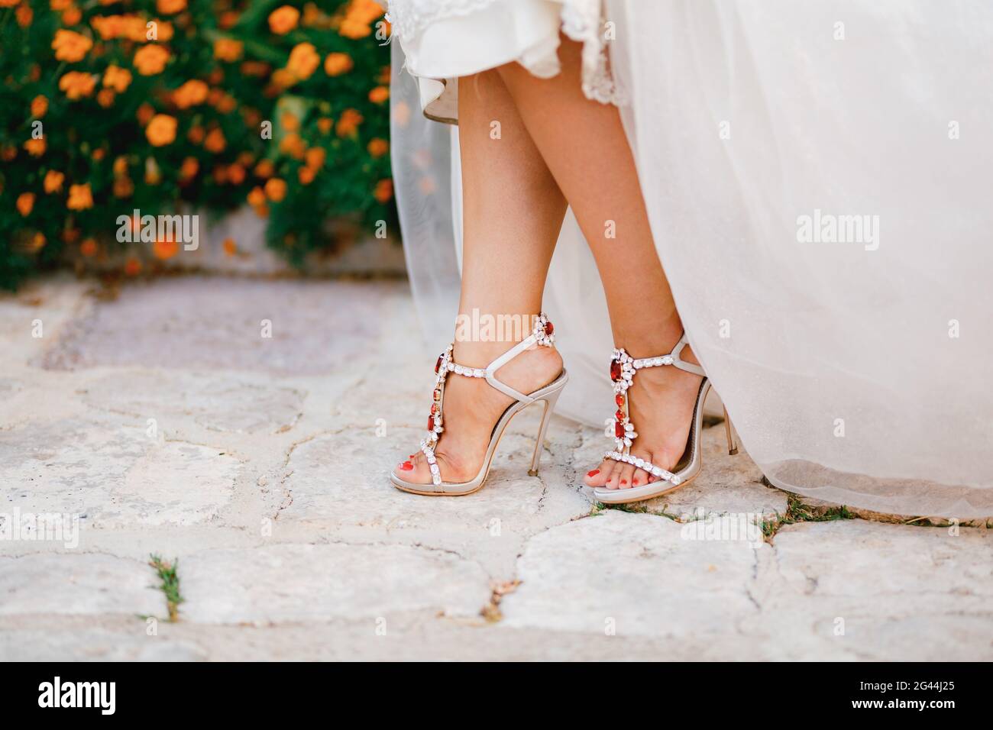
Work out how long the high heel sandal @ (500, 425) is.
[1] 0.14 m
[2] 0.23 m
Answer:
2
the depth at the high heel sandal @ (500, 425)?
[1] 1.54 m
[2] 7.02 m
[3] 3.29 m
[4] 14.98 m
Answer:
1
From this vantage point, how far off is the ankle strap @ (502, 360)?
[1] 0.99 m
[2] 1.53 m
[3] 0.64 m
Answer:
2
